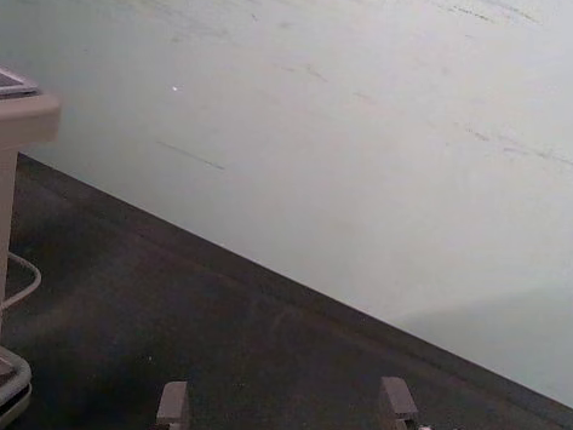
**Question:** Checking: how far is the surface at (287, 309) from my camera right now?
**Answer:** 38 cm.

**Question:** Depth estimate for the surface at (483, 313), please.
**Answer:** 72 cm.

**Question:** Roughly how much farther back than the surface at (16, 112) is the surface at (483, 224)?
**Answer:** 53 cm.

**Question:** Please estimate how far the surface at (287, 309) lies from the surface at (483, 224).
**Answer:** 40 cm.

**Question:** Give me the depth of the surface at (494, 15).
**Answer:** 59 cm.

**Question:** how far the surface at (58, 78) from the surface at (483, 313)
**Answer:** 76 cm.

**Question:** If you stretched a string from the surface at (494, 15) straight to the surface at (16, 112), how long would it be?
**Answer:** 59 cm.

